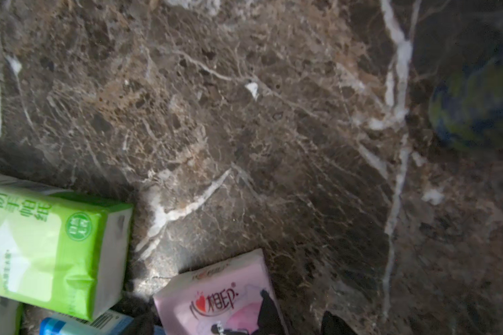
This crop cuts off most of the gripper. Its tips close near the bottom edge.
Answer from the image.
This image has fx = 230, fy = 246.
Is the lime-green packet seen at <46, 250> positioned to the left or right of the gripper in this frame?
left
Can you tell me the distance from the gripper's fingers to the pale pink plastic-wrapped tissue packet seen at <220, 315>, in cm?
0.7 cm
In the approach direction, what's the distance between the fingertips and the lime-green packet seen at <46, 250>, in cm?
2.0 cm
